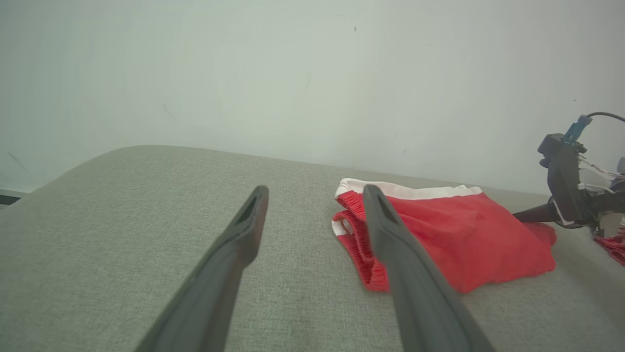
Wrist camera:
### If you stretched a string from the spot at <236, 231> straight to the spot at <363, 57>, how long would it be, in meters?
0.518m

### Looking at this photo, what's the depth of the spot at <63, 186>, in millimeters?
292mm

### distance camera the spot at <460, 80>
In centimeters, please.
51.6cm

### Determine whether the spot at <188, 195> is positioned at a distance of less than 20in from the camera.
Yes

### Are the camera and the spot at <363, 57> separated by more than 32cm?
Yes

